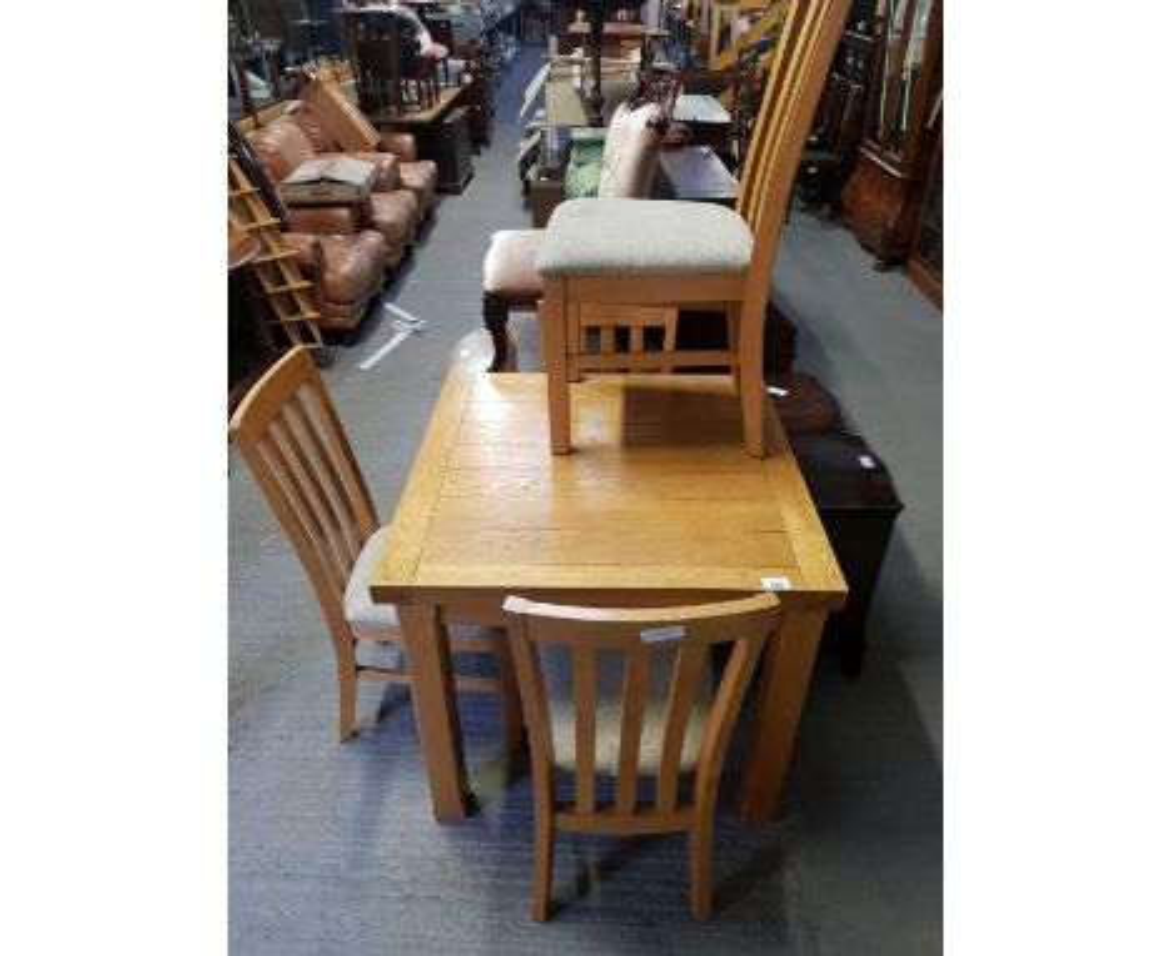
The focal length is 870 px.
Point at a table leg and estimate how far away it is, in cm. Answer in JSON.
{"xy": [436, 711], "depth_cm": 184.9}
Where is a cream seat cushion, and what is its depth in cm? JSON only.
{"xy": [644, 239], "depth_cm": 182.8}
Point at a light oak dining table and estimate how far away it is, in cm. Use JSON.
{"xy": [601, 536], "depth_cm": 177.7}
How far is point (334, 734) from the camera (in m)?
2.30
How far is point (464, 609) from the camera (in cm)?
169.3
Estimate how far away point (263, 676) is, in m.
2.46
